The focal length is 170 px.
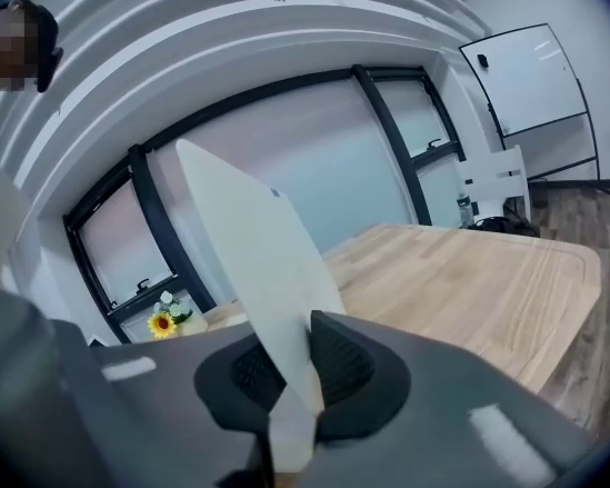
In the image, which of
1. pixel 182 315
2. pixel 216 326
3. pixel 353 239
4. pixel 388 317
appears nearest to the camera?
pixel 388 317

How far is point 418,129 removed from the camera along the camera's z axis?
1095 millimetres

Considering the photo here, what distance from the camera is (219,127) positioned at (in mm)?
828

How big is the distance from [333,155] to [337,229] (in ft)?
1.668

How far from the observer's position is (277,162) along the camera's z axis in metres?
0.952

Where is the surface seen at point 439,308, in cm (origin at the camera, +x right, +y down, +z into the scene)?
(22.3, 11.2, 22.9)

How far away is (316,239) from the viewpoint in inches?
42.91

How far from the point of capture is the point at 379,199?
1146mm

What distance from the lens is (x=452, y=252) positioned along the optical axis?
1.039ft

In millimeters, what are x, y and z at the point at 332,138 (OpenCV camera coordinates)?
(190, -715, 995)

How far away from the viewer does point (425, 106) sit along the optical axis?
107.1 centimetres

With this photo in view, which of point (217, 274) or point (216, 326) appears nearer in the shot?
point (216, 326)

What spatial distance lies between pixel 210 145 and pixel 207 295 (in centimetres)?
92.6

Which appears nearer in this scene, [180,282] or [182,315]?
[182,315]

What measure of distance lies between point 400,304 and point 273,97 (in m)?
1.285

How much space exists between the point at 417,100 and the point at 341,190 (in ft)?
4.079

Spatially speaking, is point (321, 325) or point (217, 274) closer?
point (321, 325)

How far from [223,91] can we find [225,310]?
1.153 metres

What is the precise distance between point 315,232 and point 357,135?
776 millimetres

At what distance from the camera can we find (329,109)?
951 millimetres

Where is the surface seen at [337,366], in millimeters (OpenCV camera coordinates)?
(18, 71, 85)

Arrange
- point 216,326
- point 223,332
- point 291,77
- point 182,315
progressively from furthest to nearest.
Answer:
1. point 291,77
2. point 216,326
3. point 182,315
4. point 223,332

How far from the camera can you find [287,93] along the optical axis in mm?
871
